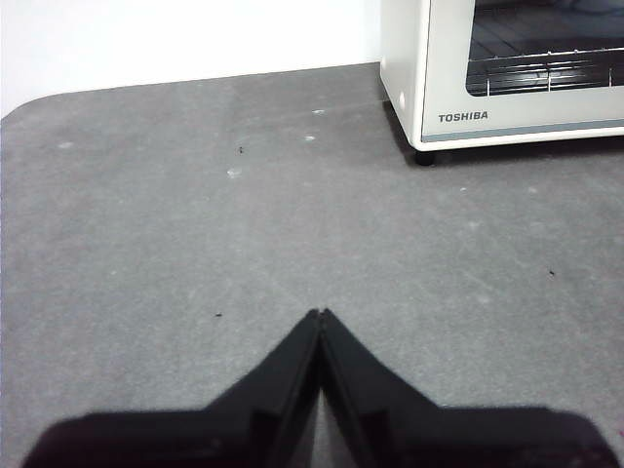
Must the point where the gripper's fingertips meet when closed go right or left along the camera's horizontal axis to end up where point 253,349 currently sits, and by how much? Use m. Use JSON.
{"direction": "left", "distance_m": 0.039}

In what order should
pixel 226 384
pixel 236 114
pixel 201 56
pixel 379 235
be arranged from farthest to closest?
pixel 201 56, pixel 236 114, pixel 379 235, pixel 226 384

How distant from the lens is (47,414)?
0.230 metres

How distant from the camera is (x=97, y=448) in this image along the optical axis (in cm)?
5.2

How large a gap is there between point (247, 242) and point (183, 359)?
110mm

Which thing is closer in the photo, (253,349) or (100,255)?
(253,349)

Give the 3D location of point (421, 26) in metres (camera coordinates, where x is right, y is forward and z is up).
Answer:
(0.075, 0.327, 0.153)

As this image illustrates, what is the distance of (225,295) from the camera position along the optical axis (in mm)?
292

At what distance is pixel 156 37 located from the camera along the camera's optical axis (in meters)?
0.643

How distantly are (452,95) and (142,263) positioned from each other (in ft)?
0.900

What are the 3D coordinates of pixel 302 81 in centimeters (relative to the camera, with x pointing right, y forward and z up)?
(-2.4, 63.6, 22.0)

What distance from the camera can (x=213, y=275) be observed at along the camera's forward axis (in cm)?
31.0

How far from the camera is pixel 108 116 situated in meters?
0.582

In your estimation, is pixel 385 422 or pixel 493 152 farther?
pixel 493 152

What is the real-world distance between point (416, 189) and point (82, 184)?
12.54 inches

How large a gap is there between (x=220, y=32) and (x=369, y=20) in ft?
0.711

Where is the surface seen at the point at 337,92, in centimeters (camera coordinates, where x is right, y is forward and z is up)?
(2.5, 59.1, 19.0)

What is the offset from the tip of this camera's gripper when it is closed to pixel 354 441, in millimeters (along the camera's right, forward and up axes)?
(5, -44, -7)

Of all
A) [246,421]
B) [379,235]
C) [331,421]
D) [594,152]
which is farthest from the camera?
[594,152]

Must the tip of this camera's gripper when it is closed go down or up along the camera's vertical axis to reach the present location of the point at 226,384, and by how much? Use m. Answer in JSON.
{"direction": "down", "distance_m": 0.051}

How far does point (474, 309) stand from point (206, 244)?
0.198 meters

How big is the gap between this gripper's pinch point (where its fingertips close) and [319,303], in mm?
158

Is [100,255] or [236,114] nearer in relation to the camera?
[100,255]

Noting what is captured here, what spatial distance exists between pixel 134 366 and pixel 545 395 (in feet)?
0.717

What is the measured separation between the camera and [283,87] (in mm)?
623

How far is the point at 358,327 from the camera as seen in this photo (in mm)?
263

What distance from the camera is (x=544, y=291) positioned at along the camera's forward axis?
0.275 m
